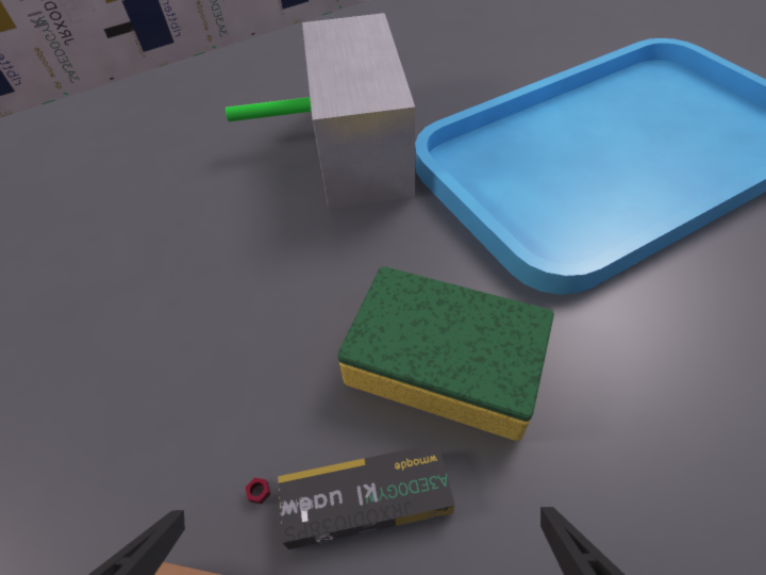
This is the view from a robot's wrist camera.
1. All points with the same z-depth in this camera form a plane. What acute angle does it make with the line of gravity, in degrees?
~52°.
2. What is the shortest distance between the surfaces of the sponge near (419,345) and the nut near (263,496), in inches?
~2.3 inches.
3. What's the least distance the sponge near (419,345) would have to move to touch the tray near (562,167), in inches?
~1.3 inches.
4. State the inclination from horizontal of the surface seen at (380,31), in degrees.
~0°.
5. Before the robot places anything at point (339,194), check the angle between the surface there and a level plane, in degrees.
~90°.
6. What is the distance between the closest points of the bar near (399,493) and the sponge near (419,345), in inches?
~0.7 inches.
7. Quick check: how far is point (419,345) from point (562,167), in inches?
~7.6 inches.
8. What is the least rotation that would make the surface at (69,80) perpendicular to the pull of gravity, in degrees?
~90°.
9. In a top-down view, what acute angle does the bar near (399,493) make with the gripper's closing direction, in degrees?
~11°.
